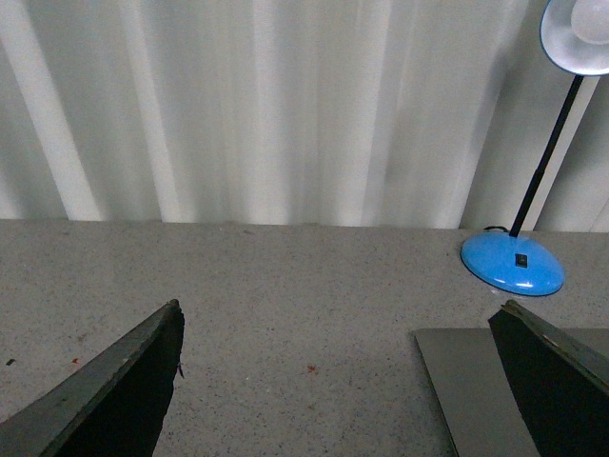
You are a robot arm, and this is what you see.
Point (24, 219) has a depth from the camera of 61.9 centimeters.
Subtracting the depth of point (582, 404) from that of point (450, 250) gives 51.5 centimeters.
Looking through the camera, point (60, 291) is about 47.1 centimeters away.
The depth of point (315, 63) is 51.0 centimeters.
Between point (36, 347) and point (388, 239), the one that comes first in depth is point (36, 347).
A string stretched from point (36, 347) to point (582, 404) would measure 47.2 centimeters.
The Euclidean distance from point (24, 219) to point (450, 250) measures 69.1 centimeters.
